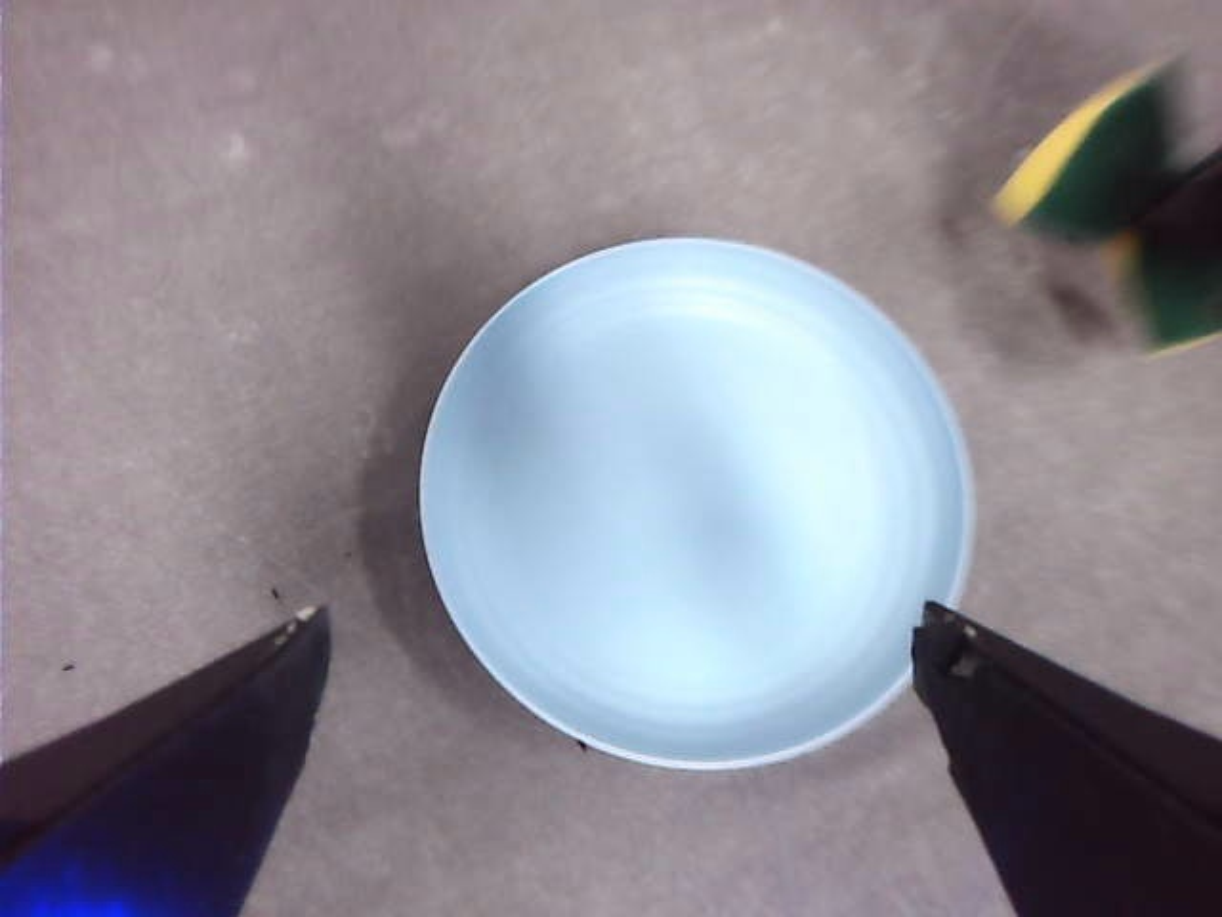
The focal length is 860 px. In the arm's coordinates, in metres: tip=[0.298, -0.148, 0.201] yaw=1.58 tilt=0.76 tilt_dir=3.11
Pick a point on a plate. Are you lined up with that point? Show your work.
Plate: at (697, 482)
Spot straight below the gripper: (607, 741)
Offset right in the picture: about 0.036 m
Offset up in the picture: about 0.099 m
Picture right, in the arm's axes = (cos(yaw), sin(yaw)) = (cos(1.58), sin(1.58)) = (-0.009, 1.000)
Picture up, in the arm's axes = (-sin(yaw), cos(yaw)) = (-1.000, -0.009)
Move = offset right * picture right + offset up * picture up = 0.036 * (-0.009, 1.000) + 0.099 * (-1.000, -0.009) = (-0.099, 0.035) m
Target = tip + move = (0.298, -0.148) + (-0.099, 0.035) = (0.199, -0.113) m
Distance to move = sqrt((-0.099)^2 + 0.035^2) = 0.105 m
Lined up (within 0.02 m)? 0.105 >= 0.02, so no
